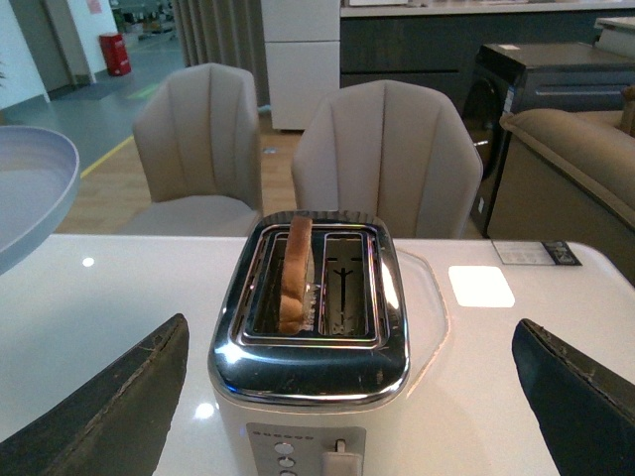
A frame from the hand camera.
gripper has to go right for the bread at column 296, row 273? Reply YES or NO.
NO.
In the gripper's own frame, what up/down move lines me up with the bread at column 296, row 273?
Down: 0.113 m.
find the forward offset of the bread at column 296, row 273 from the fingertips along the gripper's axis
Approximately 0.190 m.
